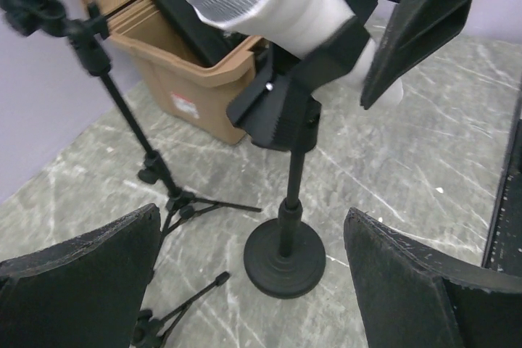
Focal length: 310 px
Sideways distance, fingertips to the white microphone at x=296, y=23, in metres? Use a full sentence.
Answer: Measured sideways from the fingers, the position of the white microphone at x=296, y=23 is 0.019 m to the right.
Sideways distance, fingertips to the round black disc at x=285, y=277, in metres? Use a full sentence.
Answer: Measured sideways from the fingers, the position of the round black disc at x=285, y=277 is 0.032 m to the right.
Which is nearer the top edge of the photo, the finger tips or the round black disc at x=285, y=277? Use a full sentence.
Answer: The finger tips are closer to the top edge than the round black disc at x=285, y=277.
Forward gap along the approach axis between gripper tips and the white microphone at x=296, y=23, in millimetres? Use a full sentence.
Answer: For the fingertips to be even with the white microphone at x=296, y=23, the arm must advance 56 mm.
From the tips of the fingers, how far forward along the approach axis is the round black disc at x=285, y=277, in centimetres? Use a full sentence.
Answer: To be level with the round black disc at x=285, y=277, the gripper must still advance 7.3 cm.
